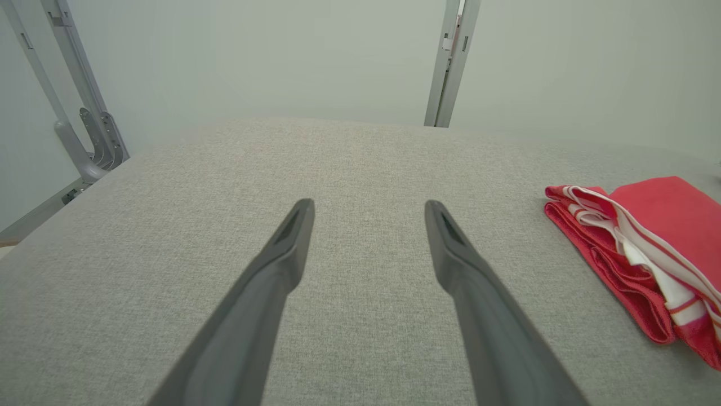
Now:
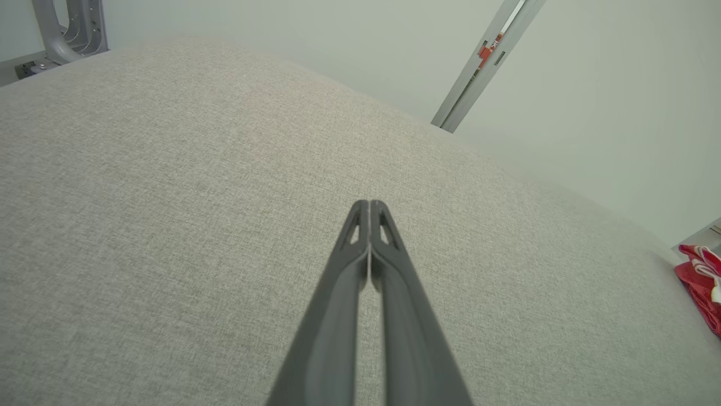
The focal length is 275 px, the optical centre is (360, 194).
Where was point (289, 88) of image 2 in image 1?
[277, 139]
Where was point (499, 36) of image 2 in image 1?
[458, 21]
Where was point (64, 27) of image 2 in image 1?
[91, 152]
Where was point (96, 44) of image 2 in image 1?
[120, 157]
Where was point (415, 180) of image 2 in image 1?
[405, 180]
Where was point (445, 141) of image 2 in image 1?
[431, 137]
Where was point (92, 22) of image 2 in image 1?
[112, 141]
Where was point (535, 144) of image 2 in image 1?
[533, 107]
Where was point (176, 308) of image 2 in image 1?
hidden
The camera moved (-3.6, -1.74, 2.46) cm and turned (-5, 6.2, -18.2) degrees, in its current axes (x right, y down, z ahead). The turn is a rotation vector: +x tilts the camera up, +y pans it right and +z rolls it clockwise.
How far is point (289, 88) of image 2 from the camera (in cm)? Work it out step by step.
Match in image 1: (277, 139)
Lens distortion: small
Corrected for the turn = (277, 139) rotated by (5, -6.2, 18.2) degrees = (268, 82)
Parallax in x = 268 − 289 = -21 px
Pixels from centre = 268 − 360 = -92 px
Depth = (focal length × move right − pixels from centre × move ahead) / parallax = (275 × (-3.6) − (-92) × 2.46) / (-21) = (-990 − (-226.32)) / (-21) = -763.68 / (-21) = 36.4 cm
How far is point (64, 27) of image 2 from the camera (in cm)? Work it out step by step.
Match in image 1: (91, 152)
Lens distortion: too large to triangulate
Estimated depth ≈ 73.2 cm
